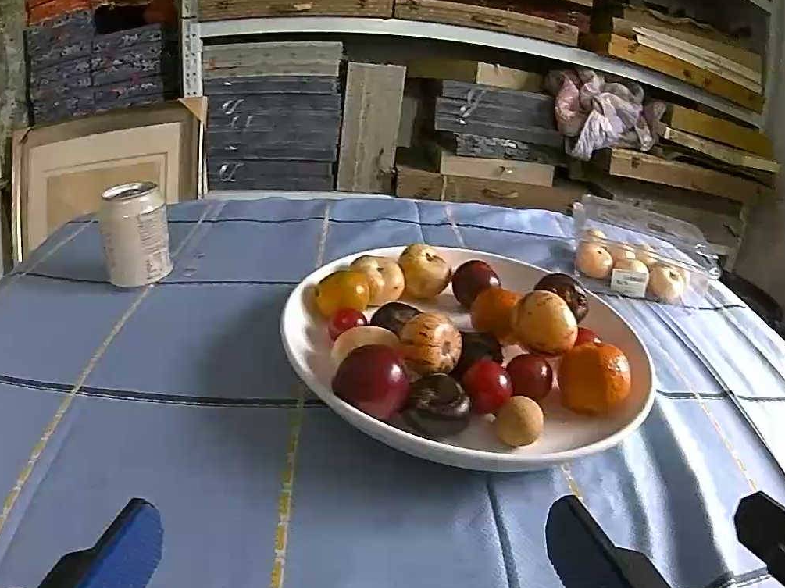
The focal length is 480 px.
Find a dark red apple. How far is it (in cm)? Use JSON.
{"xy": [372, 381], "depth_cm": 24.1}
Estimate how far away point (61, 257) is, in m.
0.46
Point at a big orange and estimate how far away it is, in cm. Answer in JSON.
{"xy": [594, 376], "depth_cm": 26.2}
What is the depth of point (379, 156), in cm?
130.6
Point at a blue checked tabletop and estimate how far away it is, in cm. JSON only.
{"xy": [196, 505], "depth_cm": 22.7}
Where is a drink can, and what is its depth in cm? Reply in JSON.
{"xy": [135, 235], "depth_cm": 38.0}
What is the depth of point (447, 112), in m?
1.19
